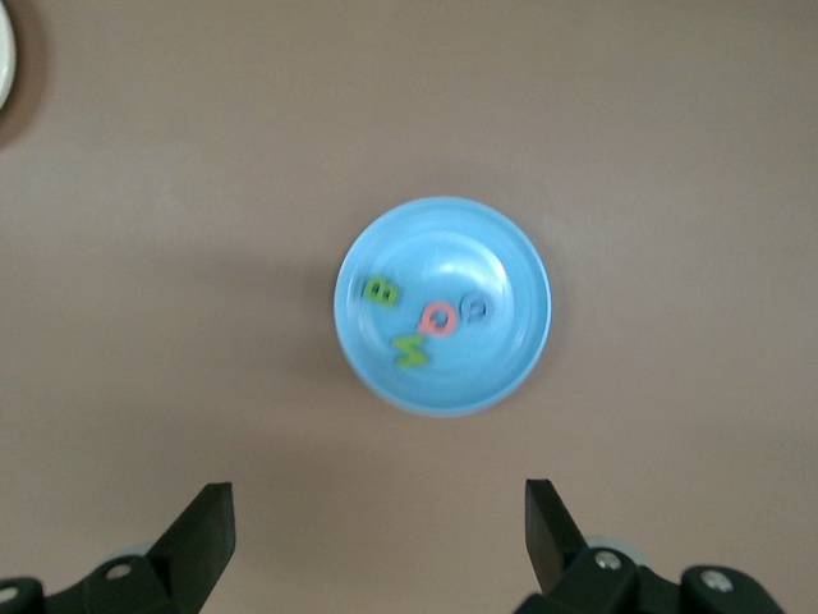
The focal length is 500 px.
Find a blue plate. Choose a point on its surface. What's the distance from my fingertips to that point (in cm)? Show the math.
Where the fingertips would meet: pixel (379, 489), depth ≈ 16.4 cm
Blue plate: pixel (444, 294), depth ≈ 47.2 cm
Ahead = object depth - fingertip depth = 47.2 - 16.4 = 30.8 cm
Right of the fingertips ≈ 4.1 cm
Down from the fingertips ≈ -7.3 cm
Straight-line distance = √(ahead² + right² + down²) = √(30.8² + 4.1² + (-7.3)²) = 31.9 cm
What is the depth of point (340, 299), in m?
0.466
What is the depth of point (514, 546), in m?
0.492
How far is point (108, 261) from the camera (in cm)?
51.5
